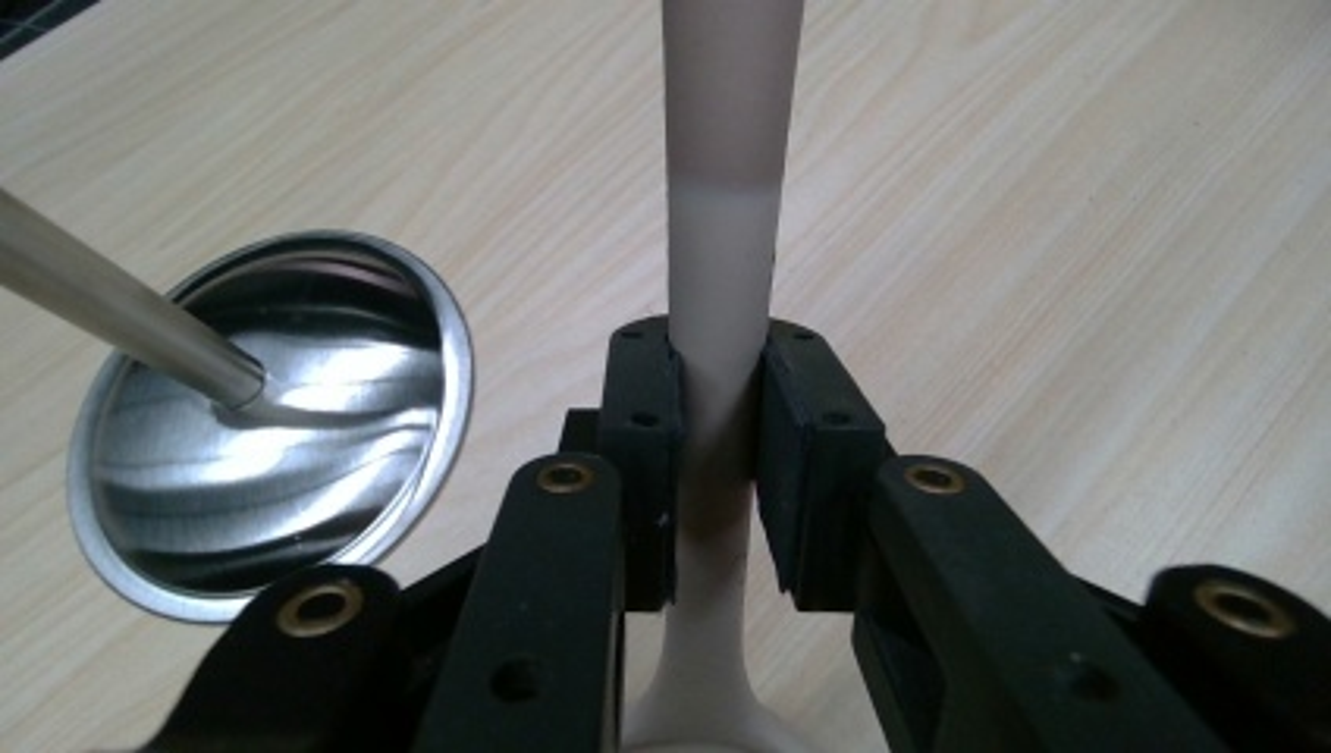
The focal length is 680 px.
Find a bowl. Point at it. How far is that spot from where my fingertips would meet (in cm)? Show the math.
Where the fingertips would meet: pixel (726, 389), depth: about 11.2 cm
Bowl: pixel (312, 456), depth: about 23.1 cm
Ahead = object depth - fingertip depth = 23.1 - 11.2 = 11.9 cm
Right of the fingertips: about -13.0 cm
Down from the fingertips: about 2.5 cm
Straight-line distance = sqrt(ahead^2 + right^2 + down^2) = sqrt(11.9^2 + (-13.0)^2 + 2.5^2) = 17.8 cm
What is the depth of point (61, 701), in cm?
21.0
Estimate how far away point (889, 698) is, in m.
0.073
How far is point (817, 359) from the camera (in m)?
0.095
